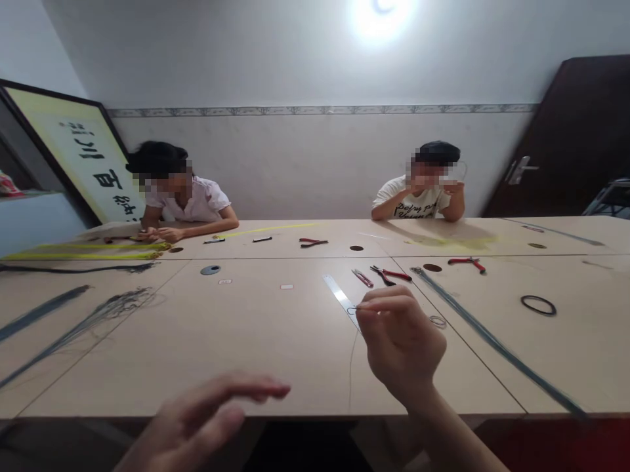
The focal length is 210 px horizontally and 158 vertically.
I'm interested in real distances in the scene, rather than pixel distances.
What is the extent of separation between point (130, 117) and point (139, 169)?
1.462m

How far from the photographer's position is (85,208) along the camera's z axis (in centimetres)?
164.2

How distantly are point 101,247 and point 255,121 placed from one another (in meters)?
1.715

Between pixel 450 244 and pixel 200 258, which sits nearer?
pixel 200 258

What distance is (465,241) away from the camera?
901 mm

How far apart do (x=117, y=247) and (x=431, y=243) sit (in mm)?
1359

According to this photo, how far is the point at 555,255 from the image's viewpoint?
825 millimetres

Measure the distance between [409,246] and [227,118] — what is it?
2.001 m

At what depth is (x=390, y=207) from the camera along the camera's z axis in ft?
3.773

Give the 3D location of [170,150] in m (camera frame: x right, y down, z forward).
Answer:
(-0.621, -0.487, 0.865)

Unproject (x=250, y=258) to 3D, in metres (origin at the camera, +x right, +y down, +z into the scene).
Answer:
(-0.237, 0.108, 0.752)

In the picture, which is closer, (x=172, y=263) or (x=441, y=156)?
(x=172, y=263)

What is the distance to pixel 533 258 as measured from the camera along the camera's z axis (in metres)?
0.778

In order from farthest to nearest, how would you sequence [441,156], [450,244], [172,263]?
[441,156]
[450,244]
[172,263]

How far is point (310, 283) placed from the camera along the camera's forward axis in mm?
587

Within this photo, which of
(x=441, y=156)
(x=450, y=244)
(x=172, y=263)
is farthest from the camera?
(x=441, y=156)

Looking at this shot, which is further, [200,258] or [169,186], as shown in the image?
[169,186]

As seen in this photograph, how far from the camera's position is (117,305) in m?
0.509

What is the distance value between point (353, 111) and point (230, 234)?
1725 millimetres

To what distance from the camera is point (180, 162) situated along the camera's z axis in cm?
89.6

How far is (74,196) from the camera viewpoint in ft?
5.119

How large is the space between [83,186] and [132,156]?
52.41 inches

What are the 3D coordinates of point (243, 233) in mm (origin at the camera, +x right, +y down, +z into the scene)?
(-349, -15, 999)
